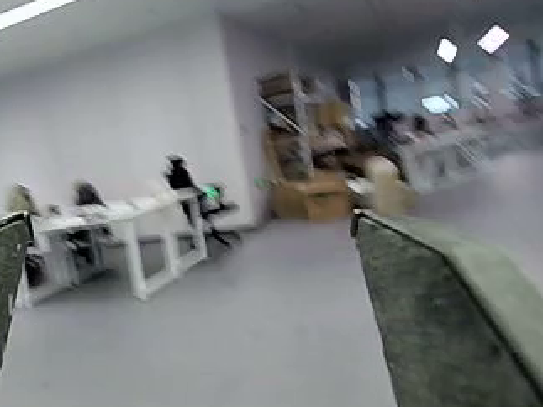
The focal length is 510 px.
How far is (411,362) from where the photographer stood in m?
0.08

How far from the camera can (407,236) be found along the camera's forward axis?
8.2 centimetres

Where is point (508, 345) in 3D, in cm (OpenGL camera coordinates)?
(2.6, -1.6, -6.2)

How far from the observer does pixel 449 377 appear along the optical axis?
2.86 inches

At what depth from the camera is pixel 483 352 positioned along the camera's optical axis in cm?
6.6

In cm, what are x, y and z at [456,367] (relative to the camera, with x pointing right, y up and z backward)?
(2.3, -2.1, -7.1)

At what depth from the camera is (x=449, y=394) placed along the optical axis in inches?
2.87

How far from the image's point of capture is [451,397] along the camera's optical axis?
7.3cm

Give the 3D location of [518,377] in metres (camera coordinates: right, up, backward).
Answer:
(0.026, -0.019, -0.061)

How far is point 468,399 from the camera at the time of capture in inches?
2.72

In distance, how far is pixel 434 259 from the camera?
0.07 meters

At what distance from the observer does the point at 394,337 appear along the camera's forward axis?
8.8 cm
